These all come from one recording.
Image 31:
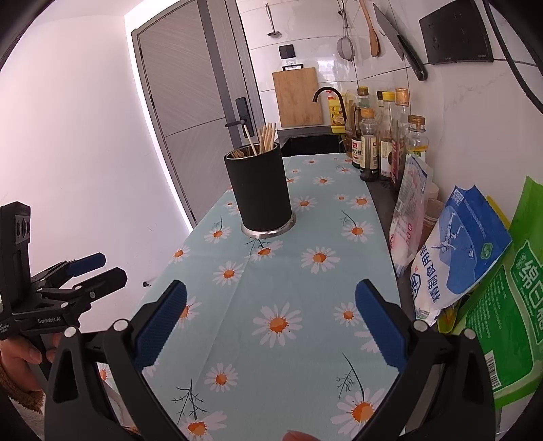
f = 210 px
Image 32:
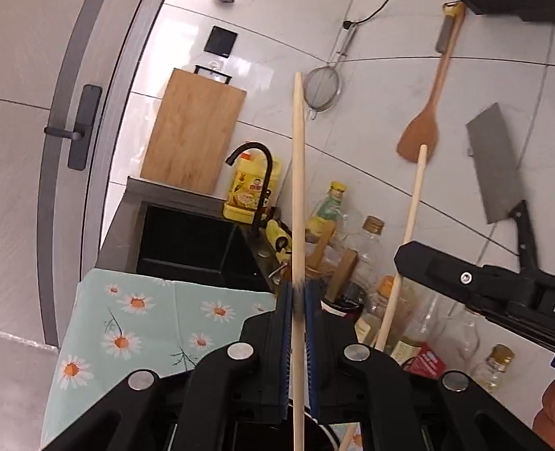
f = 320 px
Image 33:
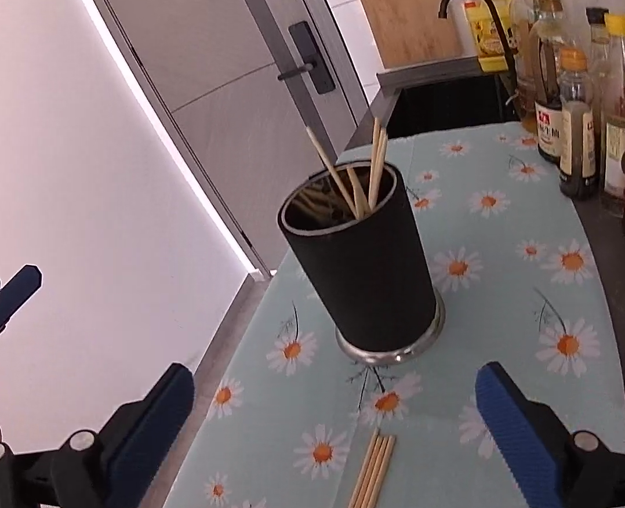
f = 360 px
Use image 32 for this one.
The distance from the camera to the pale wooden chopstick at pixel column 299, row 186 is 0.13 metres.
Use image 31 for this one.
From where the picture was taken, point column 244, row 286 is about 0.32 metres away.
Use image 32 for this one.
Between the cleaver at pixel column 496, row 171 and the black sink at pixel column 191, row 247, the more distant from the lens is the black sink.
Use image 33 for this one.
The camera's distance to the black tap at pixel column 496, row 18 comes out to 0.68 metres.
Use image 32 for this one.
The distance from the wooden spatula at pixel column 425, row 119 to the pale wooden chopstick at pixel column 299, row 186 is 0.54 metres.
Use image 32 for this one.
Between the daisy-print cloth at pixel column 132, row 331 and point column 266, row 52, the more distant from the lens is point column 266, row 52.
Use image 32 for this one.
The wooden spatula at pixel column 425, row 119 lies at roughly 0.55 metres from the camera.
